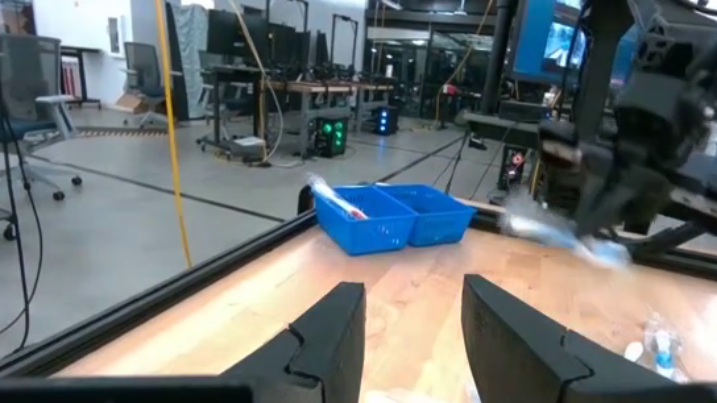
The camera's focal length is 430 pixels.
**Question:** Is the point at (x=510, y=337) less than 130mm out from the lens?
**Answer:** yes

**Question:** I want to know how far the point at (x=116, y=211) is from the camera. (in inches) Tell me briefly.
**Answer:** Along the camera's viewing axis, the point at (x=116, y=211) is 113.4in out.

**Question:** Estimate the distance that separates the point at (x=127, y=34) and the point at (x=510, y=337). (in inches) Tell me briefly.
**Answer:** The real-world distance between the point at (x=127, y=34) and the point at (x=510, y=337) is approximately 229.4in.

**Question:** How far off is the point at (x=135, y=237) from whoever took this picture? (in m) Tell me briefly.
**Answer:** Looking through the camera, the point at (x=135, y=237) is about 2.526m away.

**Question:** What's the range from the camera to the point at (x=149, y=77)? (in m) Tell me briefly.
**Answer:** From the viewpoint of this photo, the point at (x=149, y=77) is 4.951m away.

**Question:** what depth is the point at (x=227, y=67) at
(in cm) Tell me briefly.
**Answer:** From where the picture was taken, the point at (x=227, y=67) is about 410.1cm away.

